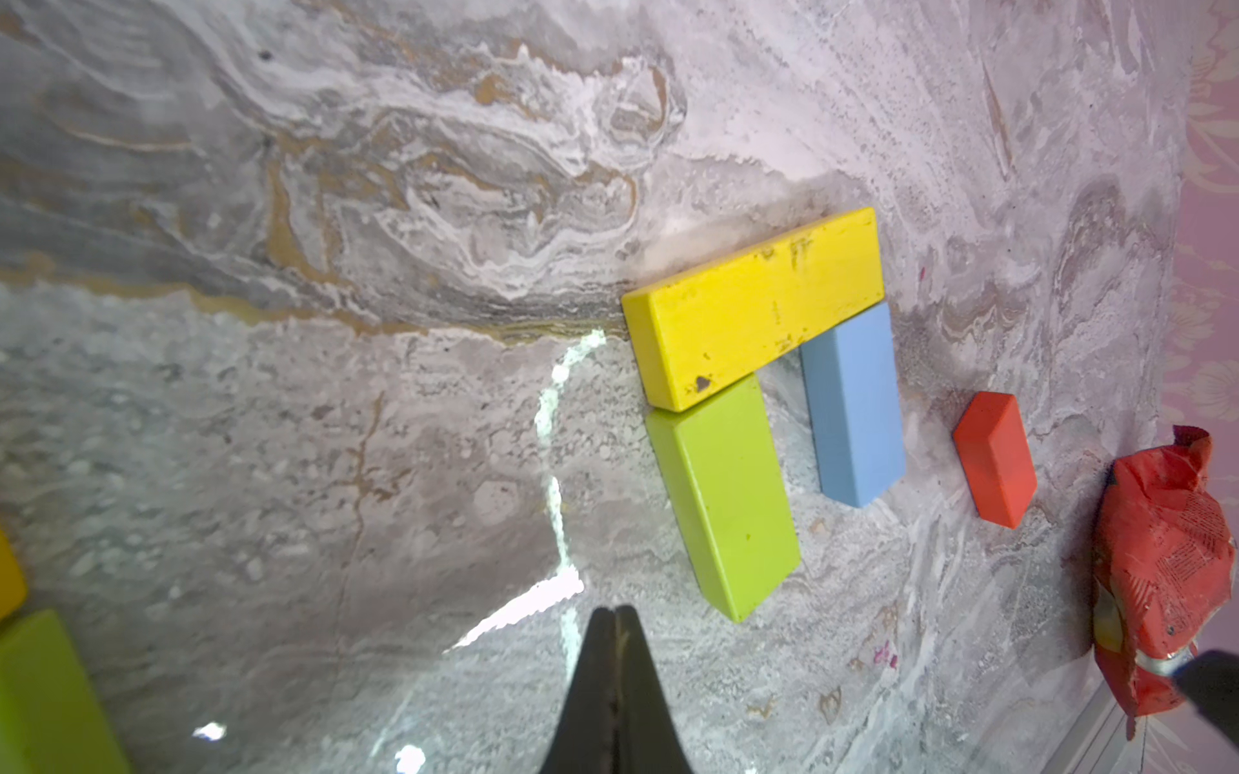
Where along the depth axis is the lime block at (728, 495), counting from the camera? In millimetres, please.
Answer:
That's 116 millimetres.
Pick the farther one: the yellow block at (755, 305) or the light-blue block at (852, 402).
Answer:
Looks like the light-blue block.
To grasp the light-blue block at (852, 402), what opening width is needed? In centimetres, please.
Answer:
My estimate is 3 centimetres.
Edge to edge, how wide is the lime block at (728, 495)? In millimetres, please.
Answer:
About 33 millimetres, judging by the image.
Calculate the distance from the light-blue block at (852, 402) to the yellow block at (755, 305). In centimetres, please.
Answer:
approx 5 centimetres
